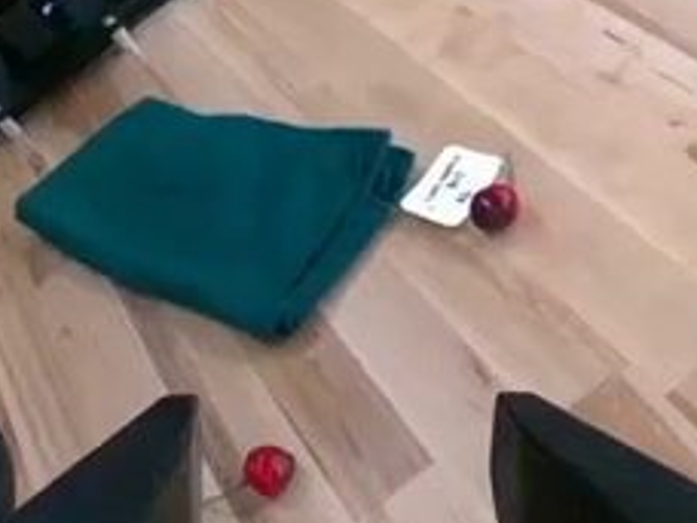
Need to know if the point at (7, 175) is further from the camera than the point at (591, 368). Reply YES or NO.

YES.

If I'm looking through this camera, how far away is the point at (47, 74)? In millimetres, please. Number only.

724

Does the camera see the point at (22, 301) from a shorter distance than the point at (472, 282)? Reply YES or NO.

NO.

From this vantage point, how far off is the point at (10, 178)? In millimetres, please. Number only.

692

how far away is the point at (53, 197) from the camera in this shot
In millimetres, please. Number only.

622

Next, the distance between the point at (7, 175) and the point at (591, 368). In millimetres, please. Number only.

451

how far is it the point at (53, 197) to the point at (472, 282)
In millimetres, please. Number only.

289

